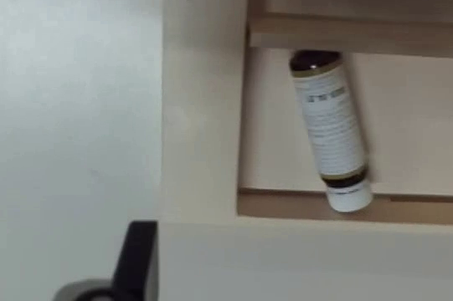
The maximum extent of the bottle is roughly 8.2 cm.
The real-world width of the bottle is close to 2.4 cm.
